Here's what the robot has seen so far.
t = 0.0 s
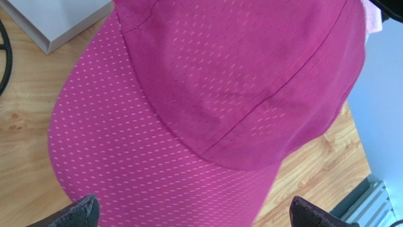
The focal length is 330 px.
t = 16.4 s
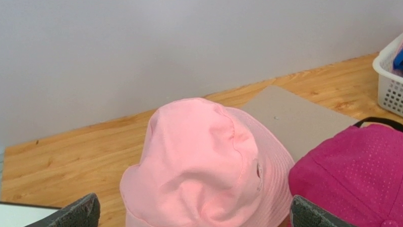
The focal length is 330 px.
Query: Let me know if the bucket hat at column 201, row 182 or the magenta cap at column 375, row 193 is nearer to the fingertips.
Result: the bucket hat
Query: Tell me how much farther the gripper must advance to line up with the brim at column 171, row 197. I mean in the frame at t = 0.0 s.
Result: 4 centimeters
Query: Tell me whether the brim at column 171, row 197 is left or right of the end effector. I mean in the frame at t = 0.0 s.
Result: left
